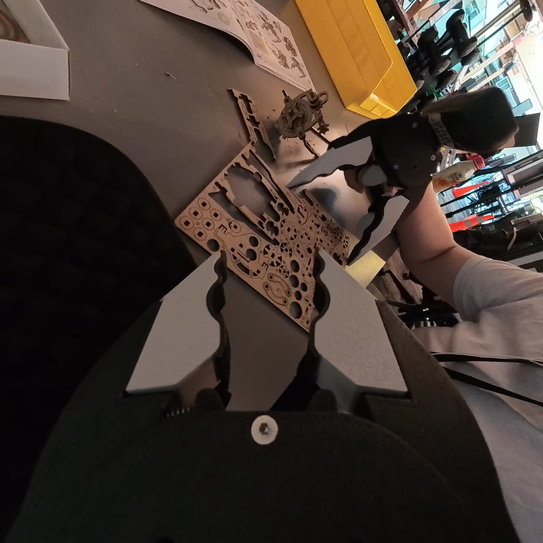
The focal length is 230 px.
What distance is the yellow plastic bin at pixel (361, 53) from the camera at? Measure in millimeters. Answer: 432mm.
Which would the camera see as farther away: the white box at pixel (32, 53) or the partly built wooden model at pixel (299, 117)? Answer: The partly built wooden model.
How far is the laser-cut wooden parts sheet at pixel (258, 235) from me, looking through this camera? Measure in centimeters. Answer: 21.1cm.
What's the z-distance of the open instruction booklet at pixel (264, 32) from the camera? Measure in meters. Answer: 0.342m.
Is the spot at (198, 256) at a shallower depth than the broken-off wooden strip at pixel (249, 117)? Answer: Yes.
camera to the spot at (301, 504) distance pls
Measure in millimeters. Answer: 40mm.
